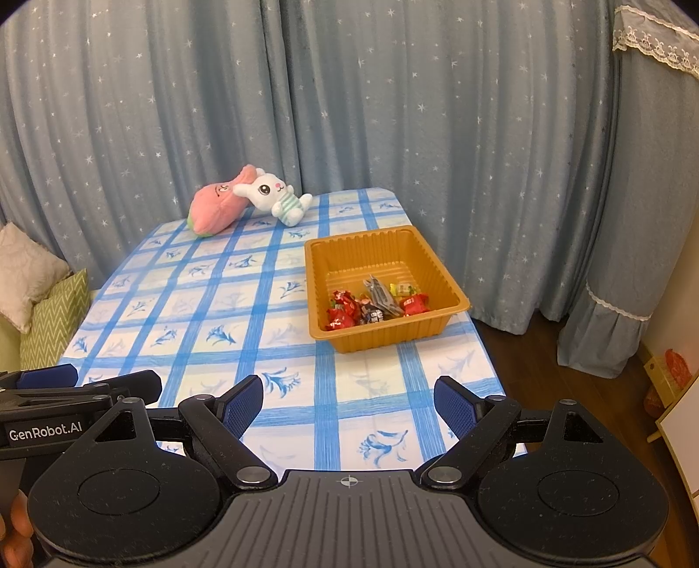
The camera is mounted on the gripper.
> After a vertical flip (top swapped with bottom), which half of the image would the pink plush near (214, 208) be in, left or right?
left
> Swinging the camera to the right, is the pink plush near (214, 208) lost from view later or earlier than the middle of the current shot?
earlier
